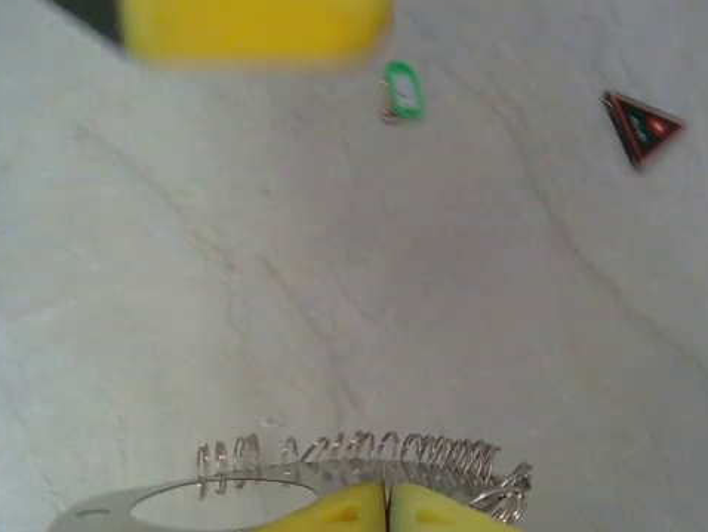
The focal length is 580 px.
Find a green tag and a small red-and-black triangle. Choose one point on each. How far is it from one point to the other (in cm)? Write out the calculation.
Green tag: at (406, 100), depth: about 39.4 cm
Small red-and-black triangle: at (646, 129), depth: about 42.3 cm
Gap across the image: about 17.7 cm
Depth gap = 42.3 - 39.4 = 2.9 cm
Total distance = sqrt(gap across the image^2 + depth gap^2) = sqrt(17.7^2 + 2.9^2) = 17.9 cm
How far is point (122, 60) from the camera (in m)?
0.36
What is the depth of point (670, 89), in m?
0.46
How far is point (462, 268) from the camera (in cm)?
35.6
